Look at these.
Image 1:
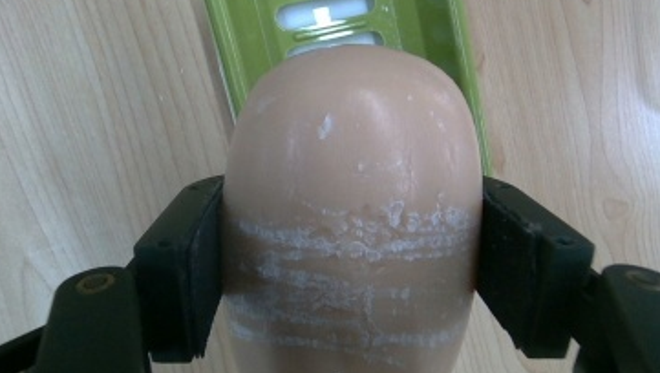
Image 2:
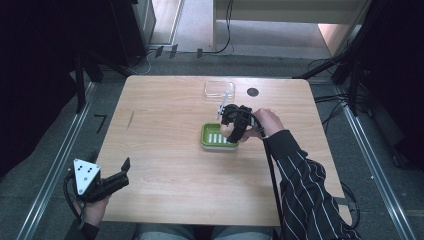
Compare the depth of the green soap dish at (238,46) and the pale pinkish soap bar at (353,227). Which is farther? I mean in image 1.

The green soap dish.

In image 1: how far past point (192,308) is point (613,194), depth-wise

136mm.

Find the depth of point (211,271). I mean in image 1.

81mm.

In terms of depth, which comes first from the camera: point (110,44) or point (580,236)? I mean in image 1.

Point (580,236).

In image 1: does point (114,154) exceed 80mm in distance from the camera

Yes.

